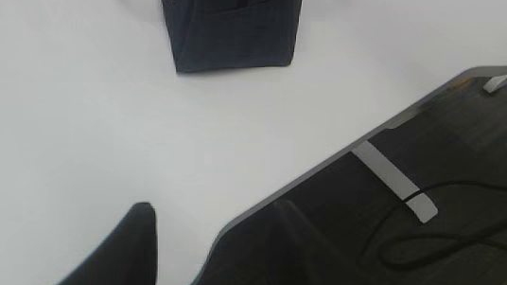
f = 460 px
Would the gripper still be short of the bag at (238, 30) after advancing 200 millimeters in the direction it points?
Yes
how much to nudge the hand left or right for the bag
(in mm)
Right by 27 millimeters
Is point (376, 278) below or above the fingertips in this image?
Below
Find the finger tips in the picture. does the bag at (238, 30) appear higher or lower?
Higher
